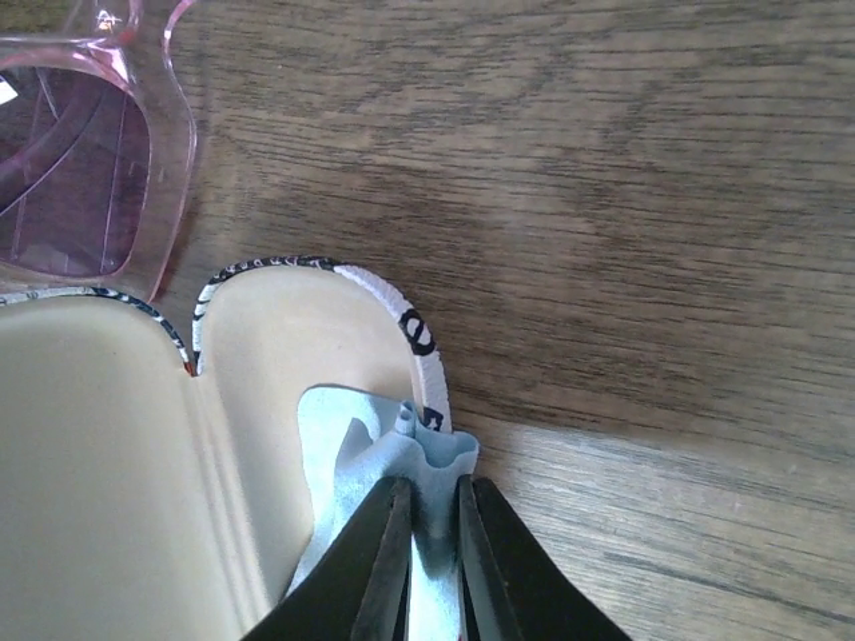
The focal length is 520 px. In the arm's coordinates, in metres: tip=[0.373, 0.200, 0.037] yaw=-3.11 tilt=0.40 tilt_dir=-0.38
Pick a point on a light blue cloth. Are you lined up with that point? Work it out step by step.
Light blue cloth: at (361, 437)
Spot straight below the gripper: (433, 508)
Error right in the picture ≈ -0.021 m
Error up in the picture ≈ 0.006 m
Picture right, in the arm's axes = (cos(yaw), sin(yaw)) = (cos(-3.11), sin(-3.11)) = (-1.000, -0.032)
Picture up, in the arm's axes = (-sin(yaw), cos(yaw)) = (0.032, -1.000)
Move = error right × picture right + error up × picture up = -0.021 × (-1.000, -0.032) + 0.006 × (0.032, -1.000) = (0.021, -0.005) m
Target = tip + move = (0.373, 0.200) + (0.021, -0.005) = (0.394, 0.195) m
Distance to move = √(0.021² + (-0.005)²) = 0.022 m
Lined up (within 0.02 m)? 0.022 ≥ 0.02, so no
